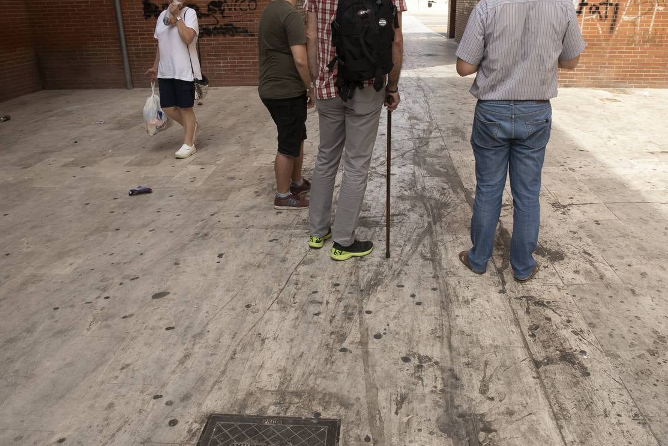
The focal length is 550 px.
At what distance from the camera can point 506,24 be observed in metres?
3.05

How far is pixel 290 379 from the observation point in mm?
2753

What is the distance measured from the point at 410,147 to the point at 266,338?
3914mm

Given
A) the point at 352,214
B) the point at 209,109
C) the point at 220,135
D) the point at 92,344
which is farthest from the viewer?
the point at 209,109

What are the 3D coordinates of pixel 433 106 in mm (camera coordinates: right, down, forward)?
(1560, -1820, 8564)

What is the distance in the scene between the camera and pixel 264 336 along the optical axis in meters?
3.11

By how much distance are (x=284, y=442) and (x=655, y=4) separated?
1044 cm

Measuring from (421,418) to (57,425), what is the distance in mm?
1654

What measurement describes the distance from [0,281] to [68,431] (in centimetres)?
180

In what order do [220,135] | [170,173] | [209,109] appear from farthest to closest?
[209,109] → [220,135] → [170,173]

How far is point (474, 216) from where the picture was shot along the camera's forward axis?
360 cm

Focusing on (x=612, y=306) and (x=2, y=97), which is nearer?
(x=612, y=306)

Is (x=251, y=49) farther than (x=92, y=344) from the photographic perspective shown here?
Yes

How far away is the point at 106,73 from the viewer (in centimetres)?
1099

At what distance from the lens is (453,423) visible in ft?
7.95

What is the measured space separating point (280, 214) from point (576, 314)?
101 inches

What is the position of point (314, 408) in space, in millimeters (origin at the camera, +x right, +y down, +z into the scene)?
(-92, 866, 2546)

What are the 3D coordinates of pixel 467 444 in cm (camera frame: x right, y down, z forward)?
(58, 95, 230)

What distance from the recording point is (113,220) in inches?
188

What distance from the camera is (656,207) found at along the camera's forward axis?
15.1 feet

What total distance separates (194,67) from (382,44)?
10.8 ft

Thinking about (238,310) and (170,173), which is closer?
(238,310)

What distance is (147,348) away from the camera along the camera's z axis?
10.0ft
